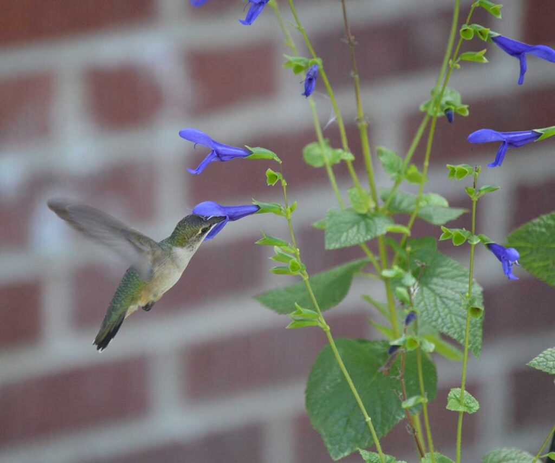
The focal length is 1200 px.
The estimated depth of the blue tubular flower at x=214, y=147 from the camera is 58cm.
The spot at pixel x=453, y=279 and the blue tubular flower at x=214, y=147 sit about 15cm from each other.
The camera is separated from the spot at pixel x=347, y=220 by 63cm.
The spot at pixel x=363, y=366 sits 65cm from the camera.
